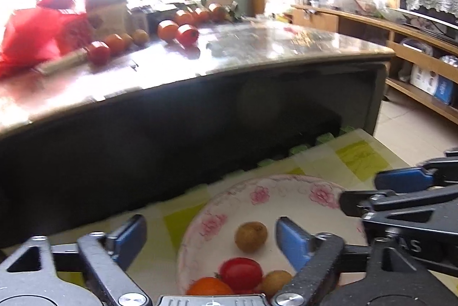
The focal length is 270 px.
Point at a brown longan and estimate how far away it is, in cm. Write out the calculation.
Position in the image: (251, 236)
Opposite edges: (238, 248), (263, 224)
Apparent size = √((263 - 238)² + (248 - 224)²) = 35 px
Physical size ≈ 2.9 cm
Depth = focal length · physical size / apparent size = 270 · 2.9 / 35 = 22.4 cm
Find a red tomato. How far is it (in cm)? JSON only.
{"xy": [241, 271], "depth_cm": 18.6}
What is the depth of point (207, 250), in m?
0.218
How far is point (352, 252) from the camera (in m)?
0.083
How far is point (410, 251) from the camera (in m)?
0.083
